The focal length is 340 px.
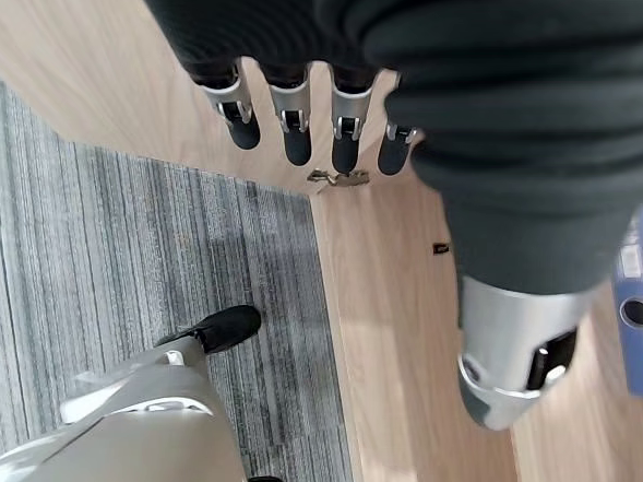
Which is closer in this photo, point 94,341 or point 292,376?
point 94,341

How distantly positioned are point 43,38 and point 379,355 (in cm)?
63.3

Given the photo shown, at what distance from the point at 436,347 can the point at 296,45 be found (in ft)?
2.28

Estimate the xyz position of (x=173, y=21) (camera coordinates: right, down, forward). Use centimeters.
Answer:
(-3.3, -4.9, 8.0)

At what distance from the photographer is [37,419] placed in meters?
0.54

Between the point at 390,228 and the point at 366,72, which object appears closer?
the point at 366,72

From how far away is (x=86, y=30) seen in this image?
0.968 feet

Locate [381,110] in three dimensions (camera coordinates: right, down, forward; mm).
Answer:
(60, -130, 353)

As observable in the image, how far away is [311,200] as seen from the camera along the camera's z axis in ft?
2.31

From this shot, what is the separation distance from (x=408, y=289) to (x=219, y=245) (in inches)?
14.88

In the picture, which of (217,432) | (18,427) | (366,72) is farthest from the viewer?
(18,427)

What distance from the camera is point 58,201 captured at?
22.87 inches

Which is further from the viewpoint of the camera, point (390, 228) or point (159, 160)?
point (390, 228)

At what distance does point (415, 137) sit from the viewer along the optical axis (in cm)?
14.5

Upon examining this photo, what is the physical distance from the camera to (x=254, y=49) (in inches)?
3.31

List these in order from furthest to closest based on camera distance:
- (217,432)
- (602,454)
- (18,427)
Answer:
(18,427)
(602,454)
(217,432)

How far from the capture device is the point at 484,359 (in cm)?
8.0

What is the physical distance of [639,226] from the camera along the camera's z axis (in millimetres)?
298

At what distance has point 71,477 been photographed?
0.12 m

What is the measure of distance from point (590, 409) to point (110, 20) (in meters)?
0.49

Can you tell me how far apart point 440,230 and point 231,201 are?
42.6 cm

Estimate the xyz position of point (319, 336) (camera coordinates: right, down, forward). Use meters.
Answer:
(-0.005, 0.194, 0.694)

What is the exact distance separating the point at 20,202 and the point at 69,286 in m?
0.16
